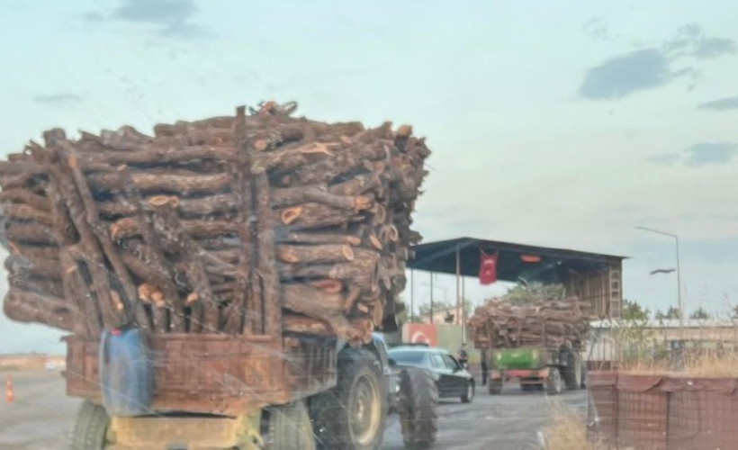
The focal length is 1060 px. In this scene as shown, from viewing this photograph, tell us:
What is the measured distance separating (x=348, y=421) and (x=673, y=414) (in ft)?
11.1

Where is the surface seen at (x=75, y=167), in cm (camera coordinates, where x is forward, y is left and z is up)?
(948, 264, 51)

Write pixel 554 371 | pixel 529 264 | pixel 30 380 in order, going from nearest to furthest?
pixel 30 380
pixel 554 371
pixel 529 264

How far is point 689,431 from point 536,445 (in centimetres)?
229

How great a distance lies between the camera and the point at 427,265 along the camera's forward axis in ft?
124

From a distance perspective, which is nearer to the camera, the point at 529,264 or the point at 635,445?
the point at 635,445

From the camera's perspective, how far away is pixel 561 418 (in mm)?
12688

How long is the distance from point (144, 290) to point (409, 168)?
299cm

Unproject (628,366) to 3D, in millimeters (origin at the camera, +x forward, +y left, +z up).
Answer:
(12609, -3102, -1694)

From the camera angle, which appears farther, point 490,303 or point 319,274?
point 490,303

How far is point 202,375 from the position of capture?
963cm

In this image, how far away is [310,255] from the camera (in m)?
9.59

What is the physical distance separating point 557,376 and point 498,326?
3.31 metres

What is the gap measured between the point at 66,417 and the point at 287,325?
10.8ft

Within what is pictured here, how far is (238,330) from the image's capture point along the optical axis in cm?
971

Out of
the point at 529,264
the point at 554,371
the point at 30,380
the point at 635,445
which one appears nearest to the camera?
the point at 635,445

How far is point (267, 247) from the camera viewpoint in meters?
9.59

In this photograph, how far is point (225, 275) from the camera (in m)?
9.72

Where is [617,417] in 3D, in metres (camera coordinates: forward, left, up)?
(11.53, -2.72, -2.10)

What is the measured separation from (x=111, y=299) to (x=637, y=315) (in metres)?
7.25

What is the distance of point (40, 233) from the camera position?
33.3ft

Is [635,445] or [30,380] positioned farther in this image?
[30,380]

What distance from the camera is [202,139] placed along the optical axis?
9.95m
